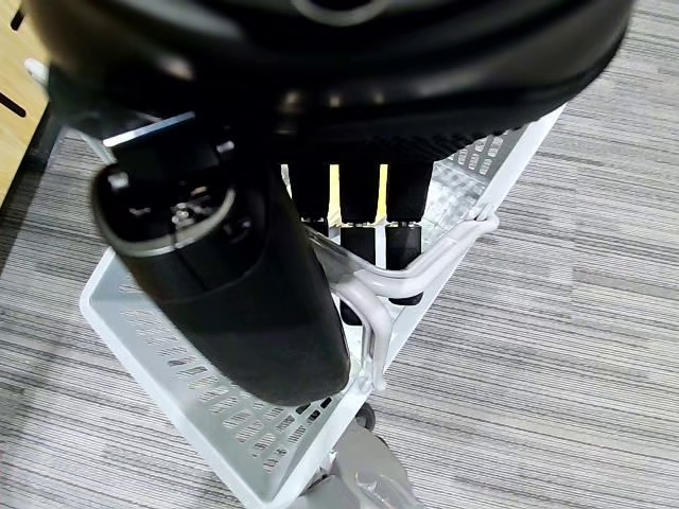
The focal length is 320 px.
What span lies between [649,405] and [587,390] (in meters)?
0.110

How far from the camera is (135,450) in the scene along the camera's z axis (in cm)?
57.1

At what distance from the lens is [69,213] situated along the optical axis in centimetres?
69.2

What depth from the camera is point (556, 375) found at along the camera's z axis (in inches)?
22.49

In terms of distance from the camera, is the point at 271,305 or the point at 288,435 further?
the point at 288,435

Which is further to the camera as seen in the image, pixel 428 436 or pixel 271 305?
pixel 428 436

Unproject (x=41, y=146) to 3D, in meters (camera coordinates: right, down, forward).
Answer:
(-0.625, -0.245, 0.670)

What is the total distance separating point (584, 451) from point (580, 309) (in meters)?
0.245

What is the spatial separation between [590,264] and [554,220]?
4.23 inches

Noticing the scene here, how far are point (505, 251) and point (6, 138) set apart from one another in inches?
38.40

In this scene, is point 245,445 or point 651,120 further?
point 651,120

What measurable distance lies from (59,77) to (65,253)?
81.3cm

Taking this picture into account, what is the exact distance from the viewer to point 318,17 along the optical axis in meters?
0.049

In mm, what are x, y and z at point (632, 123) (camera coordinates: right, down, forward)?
(645, -306, 693)

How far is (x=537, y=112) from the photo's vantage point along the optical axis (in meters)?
0.065

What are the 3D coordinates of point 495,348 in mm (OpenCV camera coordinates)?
(290, 156, 588)

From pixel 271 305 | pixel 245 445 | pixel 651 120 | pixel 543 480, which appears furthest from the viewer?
pixel 651 120

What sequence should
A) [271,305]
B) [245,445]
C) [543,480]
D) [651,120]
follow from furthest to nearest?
[651,120]
[543,480]
[245,445]
[271,305]

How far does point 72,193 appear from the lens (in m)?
0.703

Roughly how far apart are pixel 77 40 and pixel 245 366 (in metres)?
0.066

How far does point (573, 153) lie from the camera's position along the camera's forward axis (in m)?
0.680

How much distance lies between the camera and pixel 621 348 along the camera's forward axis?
1.898 ft

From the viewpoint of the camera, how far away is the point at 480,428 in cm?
55.5
